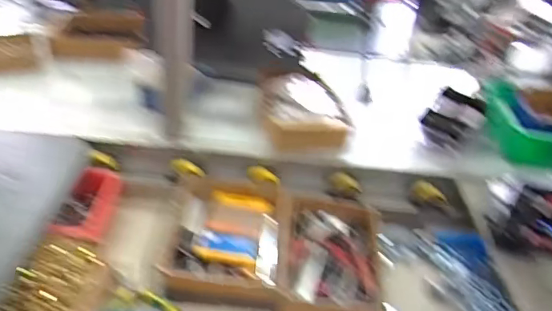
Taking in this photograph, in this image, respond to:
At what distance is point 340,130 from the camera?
81.0 cm

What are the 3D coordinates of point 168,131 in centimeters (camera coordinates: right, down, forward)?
(-18.4, -4.2, 81.8)

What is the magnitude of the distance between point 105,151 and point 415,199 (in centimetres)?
52.6

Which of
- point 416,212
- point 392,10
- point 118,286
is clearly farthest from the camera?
point 392,10

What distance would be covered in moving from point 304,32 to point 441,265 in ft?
1.867

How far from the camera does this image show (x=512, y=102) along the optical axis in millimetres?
986

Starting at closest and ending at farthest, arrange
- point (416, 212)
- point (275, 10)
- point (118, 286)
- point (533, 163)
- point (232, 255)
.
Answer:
1. point (118, 286)
2. point (232, 255)
3. point (416, 212)
4. point (533, 163)
5. point (275, 10)

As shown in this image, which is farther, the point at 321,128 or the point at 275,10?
the point at 275,10

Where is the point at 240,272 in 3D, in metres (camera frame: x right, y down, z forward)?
(-0.049, 0.163, 0.668)

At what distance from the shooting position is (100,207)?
0.729 m

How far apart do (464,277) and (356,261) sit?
16.5 cm

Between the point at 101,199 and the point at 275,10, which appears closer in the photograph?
the point at 101,199

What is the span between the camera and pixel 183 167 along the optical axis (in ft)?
2.638

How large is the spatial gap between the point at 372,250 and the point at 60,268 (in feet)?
1.424

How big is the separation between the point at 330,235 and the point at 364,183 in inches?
6.71

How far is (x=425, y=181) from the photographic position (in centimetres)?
81.1

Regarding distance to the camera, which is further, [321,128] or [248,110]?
[248,110]

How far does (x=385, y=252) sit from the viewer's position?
2.379 feet

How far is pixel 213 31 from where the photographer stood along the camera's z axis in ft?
3.280

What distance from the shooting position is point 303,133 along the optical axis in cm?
81.6

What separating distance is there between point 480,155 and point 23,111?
87.7cm

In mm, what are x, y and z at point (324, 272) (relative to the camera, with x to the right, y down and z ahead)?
(68, 164, 667)

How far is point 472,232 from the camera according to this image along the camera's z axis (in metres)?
0.739
